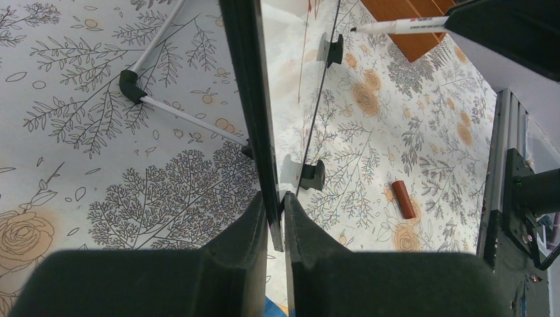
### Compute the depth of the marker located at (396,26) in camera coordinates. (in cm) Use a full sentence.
The distance between the lens and the marker located at (396,26) is 21.4 centimeters.

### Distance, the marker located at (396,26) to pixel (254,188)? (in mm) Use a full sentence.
A string stretched from the marker located at (396,26) to pixel (254,188) would measure 166 millimeters.

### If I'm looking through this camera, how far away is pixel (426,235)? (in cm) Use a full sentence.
The depth of pixel (426,235) is 31.5 centimeters.

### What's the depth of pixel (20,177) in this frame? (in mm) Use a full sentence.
Pixel (20,177) has a depth from the camera of 155 millimeters.

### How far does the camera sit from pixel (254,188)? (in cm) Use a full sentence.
From where the picture was taken, pixel (254,188) is about 22.7 centimeters away.

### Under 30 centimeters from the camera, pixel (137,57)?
Yes.

